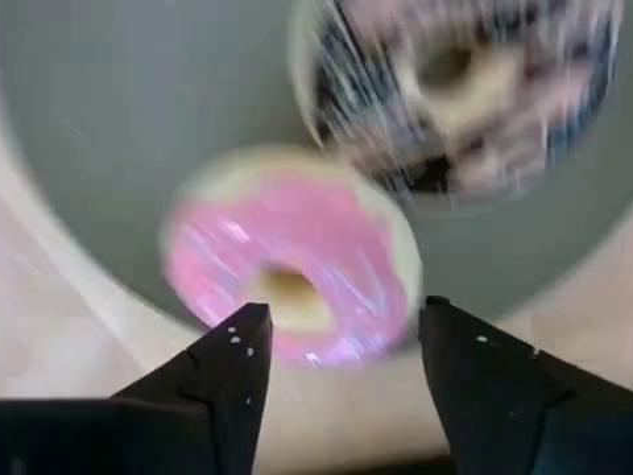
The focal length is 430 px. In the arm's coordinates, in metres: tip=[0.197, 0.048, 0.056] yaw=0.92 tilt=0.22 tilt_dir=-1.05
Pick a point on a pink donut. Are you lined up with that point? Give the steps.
Pink donut: pixel (290, 257)
Where the gripper would land: (346, 266)
Gap right in the image ≈ -0.017 m
Gap up in the image ≈ 0.002 m
Image right, in the arm's axes = (cos(yaw), sin(yaw)) = (cos(0.92), sin(0.92)) = (0.606, 0.796)
Image up, in the arm's axes = (-sin(yaw), cos(yaw)) = (-0.796, 0.606)
Move = gap right · image right + gap up · image up = -0.017 · (0.606, 0.796) + 0.002 · (-0.796, 0.606) = (-0.012, -0.012) m
Goal = tip + move = (0.197, 0.048) + (-0.012, -0.012) = (0.185, 0.036) m
Length of the move = √((-0.012)² + (-0.012)²) = 0.017 m
Lined up (within 0.02 m)? 0.017 < 0.02, so yes
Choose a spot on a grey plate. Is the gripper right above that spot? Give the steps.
Grey plate: pixel (118, 119)
Where the gripper would land: (346, 266)
Gap right in the image ≈ -0.077 m
Gap up in the image ≈ 0.033 m
Image right, in the arm's axes = (cos(yaw), sin(yaw)) = (cos(0.92), sin(0.92)) = (0.606, 0.796)
Image up, in the arm's axes = (-sin(yaw), cos(yaw)) = (-0.796, 0.606)
Move = gap right · image right + gap up · image up = -0.077 · (0.606, 0.796) + 0.033 · (-0.796, 0.606) = (-0.073, -0.041) m
Goal = tip + move = (0.197, 0.048) + (-0.073, -0.041) = (0.124, 0.007) m
Length of the move = √((-0.073)² + (-0.041)²) = 0.084 m
Lined up (within 0.02 m)? 0.084 ≥ 0.02, so no
